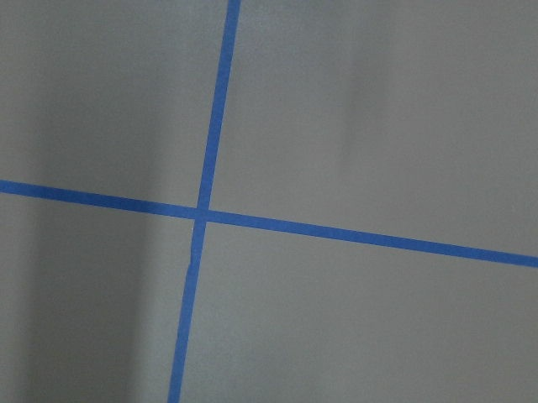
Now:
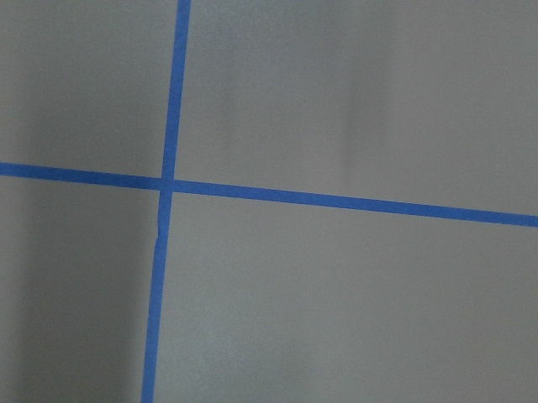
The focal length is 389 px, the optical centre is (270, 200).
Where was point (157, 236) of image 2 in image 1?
[189, 263]
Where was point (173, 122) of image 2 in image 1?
[211, 156]
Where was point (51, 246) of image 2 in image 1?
[88, 268]
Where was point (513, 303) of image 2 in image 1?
[520, 339]
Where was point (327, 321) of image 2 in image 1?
[345, 349]
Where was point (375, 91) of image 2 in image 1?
[402, 135]
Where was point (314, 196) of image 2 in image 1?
[340, 231]
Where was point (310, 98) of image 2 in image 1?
[341, 138]
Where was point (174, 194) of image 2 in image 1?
[208, 223]
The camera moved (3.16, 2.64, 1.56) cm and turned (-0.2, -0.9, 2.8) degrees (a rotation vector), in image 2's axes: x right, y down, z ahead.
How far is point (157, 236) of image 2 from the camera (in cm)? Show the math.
In image 1: (189, 263)
Lens distortion: small
With the camera's turn undone = (189, 263) rotated by (0.2, 0.9, -2.8) degrees = (199, 265)
Disparity in x = 199 - 157 = 42 px
Pixels from centre = 199 - 270 = -71 px
Depth = (focal length · move right - pixels from centre · move ahead) / disparity = (389 · 3.16 - (-71) · 1.56) / 42 = (1229.24 - (-110.76)) / 42 = 1340 / 42 = 31.9 cm
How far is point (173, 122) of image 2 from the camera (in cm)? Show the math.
In image 1: (211, 156)
Lens distortion: small
With the camera's turn undone = (211, 156) rotated by (0.2, 0.9, -2.8) degrees = (215, 158)
Disparity in x = 215 - 173 = 42 px
Pixels from centre = 215 - 270 = -55 px
Depth = (focal length · move right - pixels from centre · move ahead) / disparity = (389 · 3.16 - (-55) · 1.56) / 42 = (1229.24 - (-85.8)) / 42 = 1315.04 / 42 = 31.3 cm
